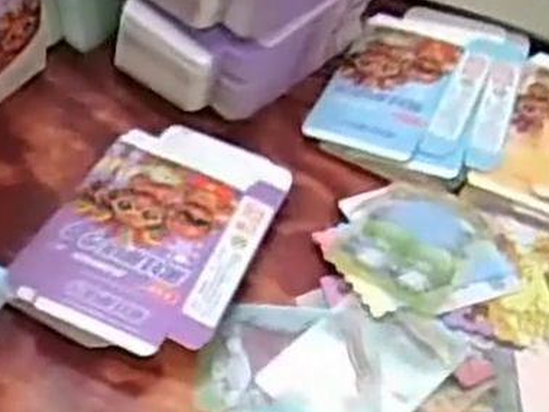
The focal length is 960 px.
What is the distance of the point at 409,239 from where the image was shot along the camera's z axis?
0.517 m

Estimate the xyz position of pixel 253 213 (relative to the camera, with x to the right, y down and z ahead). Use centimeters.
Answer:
(-1.1, 0.4, 50.3)

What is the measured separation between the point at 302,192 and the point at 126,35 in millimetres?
135

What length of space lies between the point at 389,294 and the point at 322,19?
17.4 centimetres

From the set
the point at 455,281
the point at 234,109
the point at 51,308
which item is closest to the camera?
the point at 51,308

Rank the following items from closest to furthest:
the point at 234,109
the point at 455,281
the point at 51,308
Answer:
the point at 51,308
the point at 455,281
the point at 234,109

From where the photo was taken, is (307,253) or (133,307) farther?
(307,253)

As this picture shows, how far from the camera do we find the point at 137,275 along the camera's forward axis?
463mm

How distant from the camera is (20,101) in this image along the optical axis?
0.545 meters

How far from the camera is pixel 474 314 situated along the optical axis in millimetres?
493

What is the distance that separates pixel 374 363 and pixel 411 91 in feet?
0.630

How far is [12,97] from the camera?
1.785 feet

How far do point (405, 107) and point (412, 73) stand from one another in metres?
0.036

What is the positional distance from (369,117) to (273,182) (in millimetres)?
81

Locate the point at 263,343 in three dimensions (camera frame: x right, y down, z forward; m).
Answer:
(-0.006, 0.068, 0.472)

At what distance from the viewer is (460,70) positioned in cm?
60.9

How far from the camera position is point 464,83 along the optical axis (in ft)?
1.969

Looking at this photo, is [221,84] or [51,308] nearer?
[51,308]

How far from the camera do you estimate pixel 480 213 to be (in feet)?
1.774

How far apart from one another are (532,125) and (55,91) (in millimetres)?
278

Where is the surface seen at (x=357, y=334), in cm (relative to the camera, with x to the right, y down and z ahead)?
(4.0, 6.3, 47.7)

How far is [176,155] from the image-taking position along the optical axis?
52.1cm

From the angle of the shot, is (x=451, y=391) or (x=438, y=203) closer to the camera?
(x=451, y=391)
